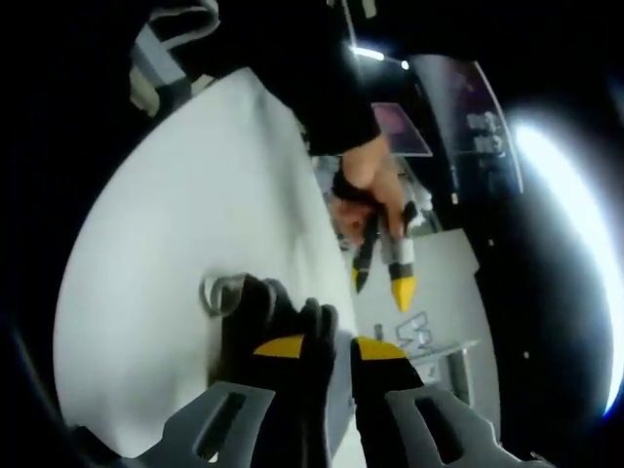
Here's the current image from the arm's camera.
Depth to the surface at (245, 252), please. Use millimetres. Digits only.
152
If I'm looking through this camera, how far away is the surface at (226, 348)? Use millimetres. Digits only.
103
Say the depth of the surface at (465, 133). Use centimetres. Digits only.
51.2
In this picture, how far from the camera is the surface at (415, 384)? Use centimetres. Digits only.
6.0
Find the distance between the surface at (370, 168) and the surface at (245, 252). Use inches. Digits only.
7.1
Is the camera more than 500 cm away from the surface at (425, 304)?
No.
